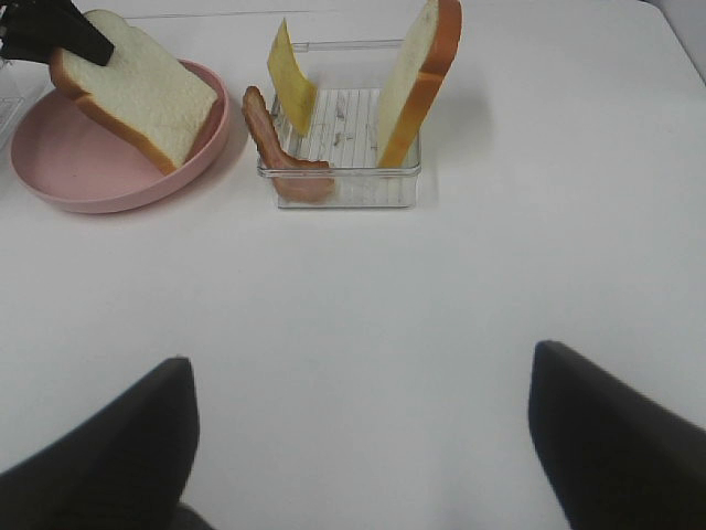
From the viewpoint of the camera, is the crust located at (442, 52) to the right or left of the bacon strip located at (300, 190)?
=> Right.
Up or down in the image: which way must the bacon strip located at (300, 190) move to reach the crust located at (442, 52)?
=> Up.
